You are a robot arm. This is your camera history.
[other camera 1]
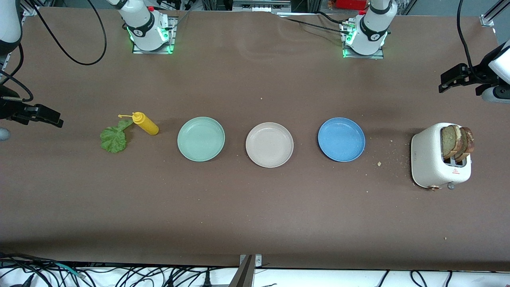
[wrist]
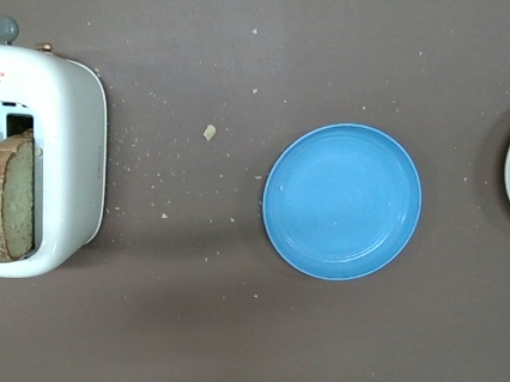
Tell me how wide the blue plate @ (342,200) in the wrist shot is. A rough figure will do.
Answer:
Probably around 20 cm.
